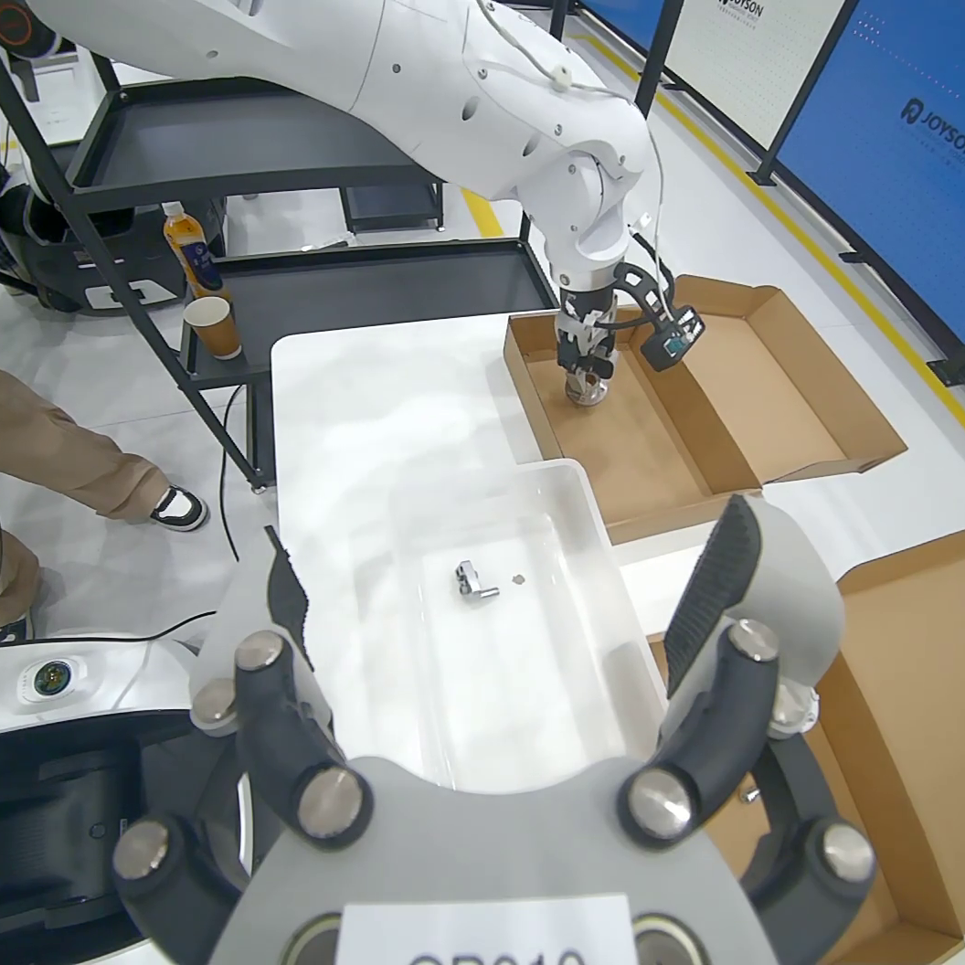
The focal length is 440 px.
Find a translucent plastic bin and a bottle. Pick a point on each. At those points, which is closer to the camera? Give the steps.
Translucent plastic bin: at (539, 682), depth ≈ 42.1 cm
Bottle: at (185, 239), depth ≈ 70.8 cm
Comparison: 42.1 < 70.8
Answer: translucent plastic bin
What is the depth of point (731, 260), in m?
1.696
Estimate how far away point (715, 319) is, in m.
0.665
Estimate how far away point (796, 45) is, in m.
1.739
